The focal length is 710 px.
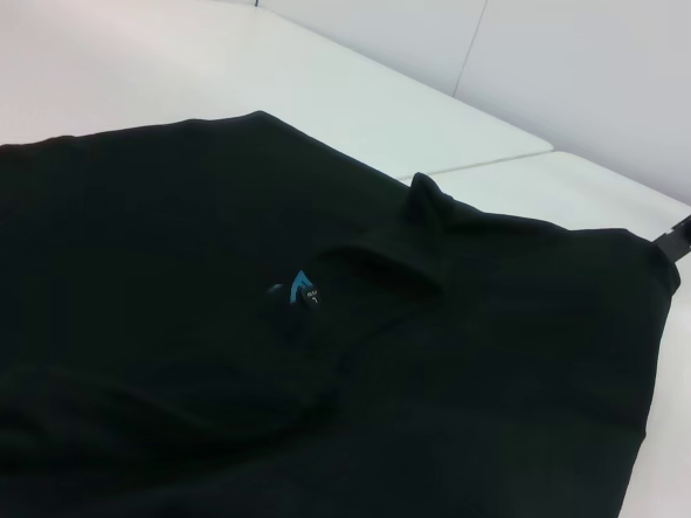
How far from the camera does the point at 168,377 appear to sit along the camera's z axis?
0.310 m

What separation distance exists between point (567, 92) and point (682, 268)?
0.342 meters

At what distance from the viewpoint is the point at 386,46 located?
103.8 centimetres

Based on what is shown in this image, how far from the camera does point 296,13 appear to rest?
3.638 feet

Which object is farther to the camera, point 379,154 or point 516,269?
point 379,154

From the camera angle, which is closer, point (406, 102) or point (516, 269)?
point (516, 269)

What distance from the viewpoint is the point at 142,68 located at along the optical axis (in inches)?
27.53

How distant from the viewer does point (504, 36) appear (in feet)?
3.064

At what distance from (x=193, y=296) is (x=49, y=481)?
135 millimetres

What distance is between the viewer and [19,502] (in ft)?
0.793

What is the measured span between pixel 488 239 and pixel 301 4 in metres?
0.712

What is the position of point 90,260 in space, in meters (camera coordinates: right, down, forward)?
(-0.133, 0.001, 0.374)

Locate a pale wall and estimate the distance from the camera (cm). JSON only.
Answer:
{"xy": [584, 57], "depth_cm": 88.1}

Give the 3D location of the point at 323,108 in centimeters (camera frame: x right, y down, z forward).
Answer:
(-2.4, -16.1, 76.1)

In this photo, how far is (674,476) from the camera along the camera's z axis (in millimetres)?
360

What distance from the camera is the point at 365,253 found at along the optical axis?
1.460 ft

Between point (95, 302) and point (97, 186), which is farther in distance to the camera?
point (97, 186)

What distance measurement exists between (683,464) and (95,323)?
11.87 inches
